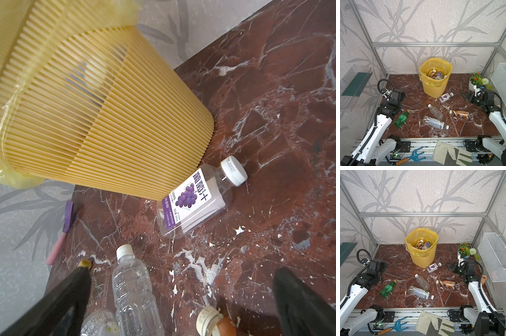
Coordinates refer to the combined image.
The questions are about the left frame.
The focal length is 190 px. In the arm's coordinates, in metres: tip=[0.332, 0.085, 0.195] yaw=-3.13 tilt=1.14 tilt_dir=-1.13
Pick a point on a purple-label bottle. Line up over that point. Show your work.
Purple-label bottle: at (193, 200)
Going straight down, the gripper lands at: (289, 277)
Gap right in the image ≈ -0.096 m
Gap up in the image ≈ 0.096 m
Image right, in the arm's axes = (cos(yaw), sin(yaw)) = (cos(-3.13), sin(-3.13)) = (-1.000, -0.012)
Image up, in the arm's axes = (-sin(yaw), cos(yaw)) = (0.012, -1.000)
Move = gap right × image right + gap up × image up = -0.096 × (-1.000, -0.012) + 0.096 × (0.012, -1.000) = (0.097, -0.095) m
New position = tip + move = (0.332, 0.085) + (0.097, -0.095) = (0.429, -0.010) m
Distance to move = √(0.097² + (-0.095)²) = 0.136 m
Lined up already (within 0.02 m)? 0.136 ≥ 0.02, so no
